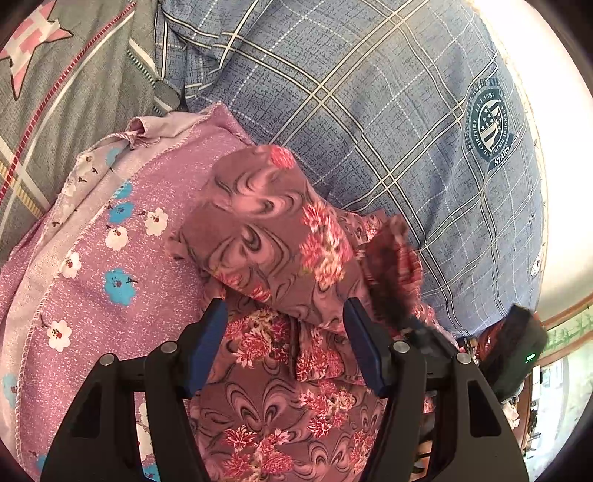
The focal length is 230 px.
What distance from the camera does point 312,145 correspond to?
0.254 m

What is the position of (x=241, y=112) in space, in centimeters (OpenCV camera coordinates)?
(-5.2, -14.7, 22.4)

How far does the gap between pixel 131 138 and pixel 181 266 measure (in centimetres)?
12.0

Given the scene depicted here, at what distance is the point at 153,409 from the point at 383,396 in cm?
7.3

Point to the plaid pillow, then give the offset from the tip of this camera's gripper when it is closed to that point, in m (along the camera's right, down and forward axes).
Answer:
[389, 122], offset (0.124, -0.180, 0.096)

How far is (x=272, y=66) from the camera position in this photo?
186 mm

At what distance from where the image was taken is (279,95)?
210 mm

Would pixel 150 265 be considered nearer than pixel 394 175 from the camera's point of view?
Yes

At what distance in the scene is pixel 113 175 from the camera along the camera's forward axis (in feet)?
0.433

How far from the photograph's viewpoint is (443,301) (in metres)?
0.479

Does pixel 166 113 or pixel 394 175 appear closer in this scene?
pixel 166 113

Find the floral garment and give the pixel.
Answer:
(282, 252)

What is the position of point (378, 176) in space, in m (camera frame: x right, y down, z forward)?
(0.122, -0.089, 0.279)

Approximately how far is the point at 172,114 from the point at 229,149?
73 mm

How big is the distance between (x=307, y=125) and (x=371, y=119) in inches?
3.05

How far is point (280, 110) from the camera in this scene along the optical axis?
0.223 metres

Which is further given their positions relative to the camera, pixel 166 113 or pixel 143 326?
pixel 166 113

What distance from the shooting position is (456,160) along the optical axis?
25.0cm

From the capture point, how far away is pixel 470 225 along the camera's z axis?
32.7 centimetres
